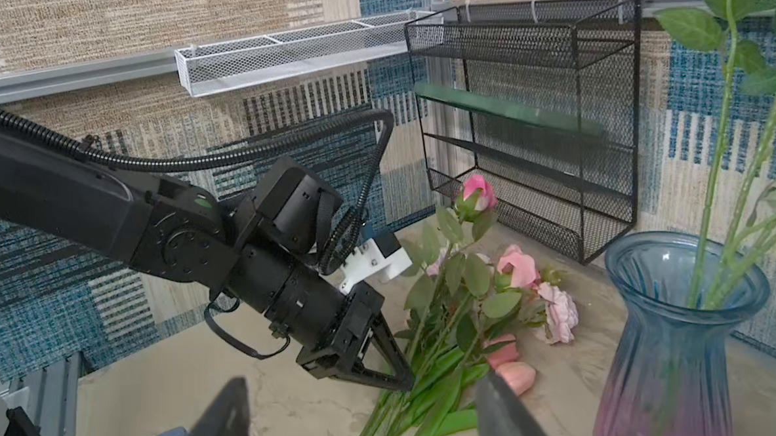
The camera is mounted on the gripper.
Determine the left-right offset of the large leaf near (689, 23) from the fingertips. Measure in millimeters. right 266
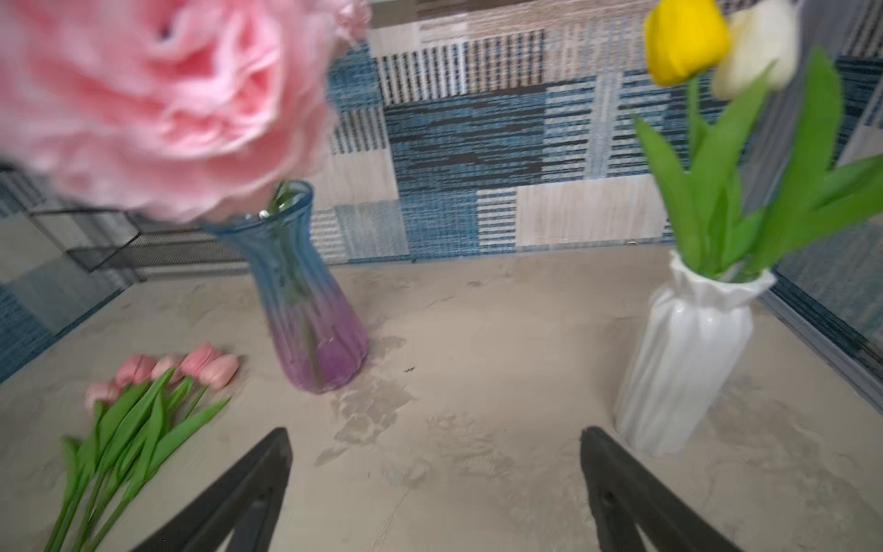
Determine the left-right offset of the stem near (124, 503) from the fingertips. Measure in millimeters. left 323
